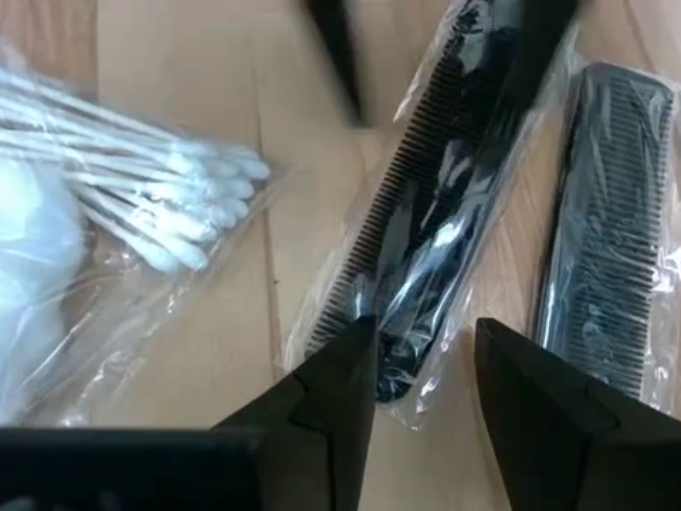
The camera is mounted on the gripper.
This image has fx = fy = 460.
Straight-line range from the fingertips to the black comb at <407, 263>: 0.018 m.
